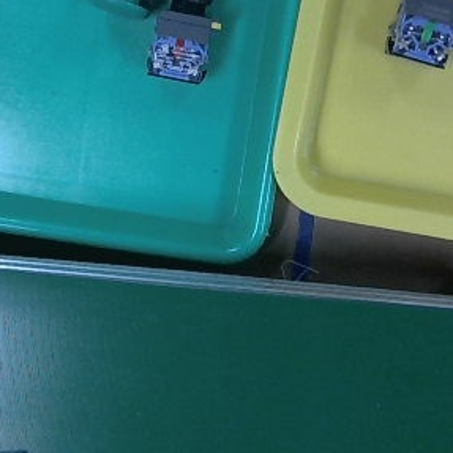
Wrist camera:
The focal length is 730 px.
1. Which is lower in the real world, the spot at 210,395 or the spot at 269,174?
the spot at 269,174
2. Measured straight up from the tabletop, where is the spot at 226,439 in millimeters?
about 71 millimeters
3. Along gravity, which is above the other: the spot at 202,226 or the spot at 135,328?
the spot at 135,328
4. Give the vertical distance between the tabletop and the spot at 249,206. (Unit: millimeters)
about 16 millimeters
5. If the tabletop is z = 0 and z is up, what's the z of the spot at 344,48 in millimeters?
about 0 millimeters
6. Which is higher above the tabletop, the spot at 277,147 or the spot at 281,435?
the spot at 281,435
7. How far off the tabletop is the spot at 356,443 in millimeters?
about 71 millimeters
